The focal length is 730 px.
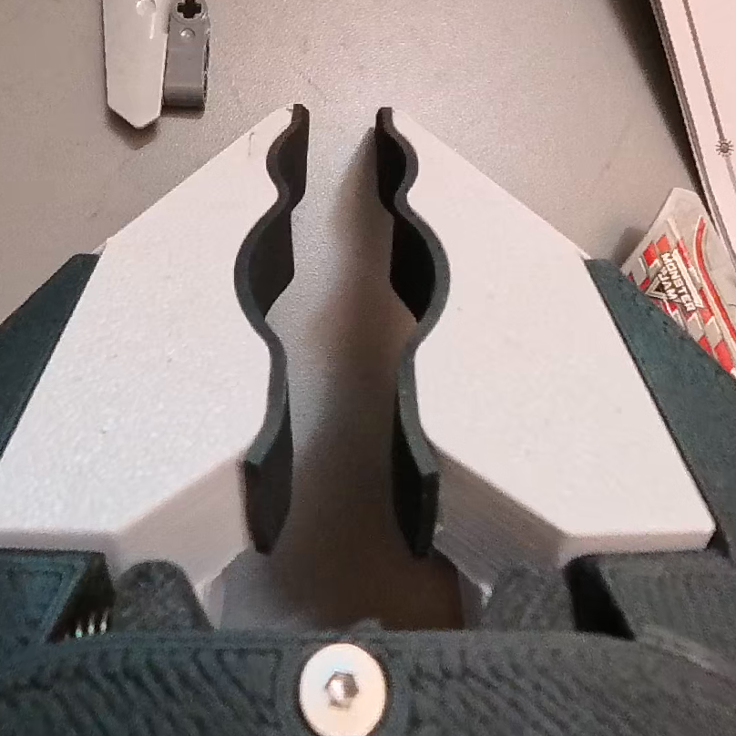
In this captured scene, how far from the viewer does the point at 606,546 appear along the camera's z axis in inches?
2.74

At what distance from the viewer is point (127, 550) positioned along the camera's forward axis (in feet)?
0.223

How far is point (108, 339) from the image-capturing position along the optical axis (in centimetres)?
8.3

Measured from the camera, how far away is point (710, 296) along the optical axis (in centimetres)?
14.3

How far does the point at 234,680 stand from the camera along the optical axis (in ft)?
0.187

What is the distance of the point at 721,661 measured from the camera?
0.063 m

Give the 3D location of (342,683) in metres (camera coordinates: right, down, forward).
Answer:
(-0.002, 0.021, 0.060)

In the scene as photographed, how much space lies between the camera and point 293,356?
0.146 meters

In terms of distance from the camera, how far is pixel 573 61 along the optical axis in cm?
15.6

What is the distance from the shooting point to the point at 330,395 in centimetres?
14.7
